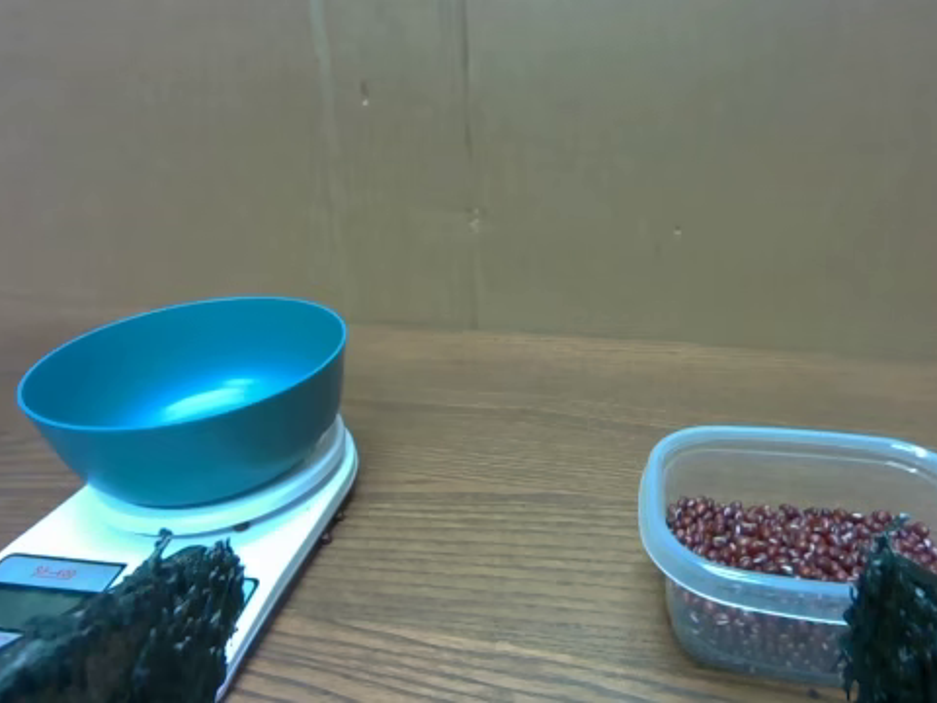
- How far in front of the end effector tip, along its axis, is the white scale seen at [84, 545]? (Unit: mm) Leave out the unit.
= 186
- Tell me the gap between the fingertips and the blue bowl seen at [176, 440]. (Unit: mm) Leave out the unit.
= 269
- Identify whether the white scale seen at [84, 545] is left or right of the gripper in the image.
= left
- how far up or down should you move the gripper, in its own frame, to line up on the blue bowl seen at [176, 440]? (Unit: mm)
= down 92
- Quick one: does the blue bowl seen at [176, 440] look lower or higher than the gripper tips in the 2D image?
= higher
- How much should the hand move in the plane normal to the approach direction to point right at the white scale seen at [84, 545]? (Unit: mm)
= left 248, down 162
